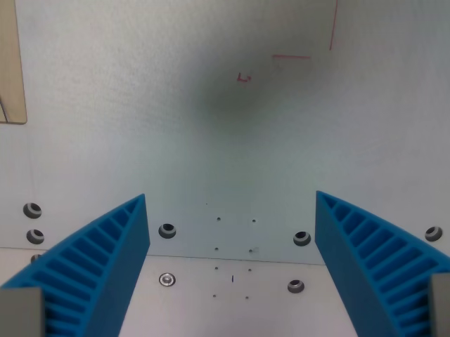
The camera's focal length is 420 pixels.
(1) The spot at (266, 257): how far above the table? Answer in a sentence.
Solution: It's 0.0 cm up.
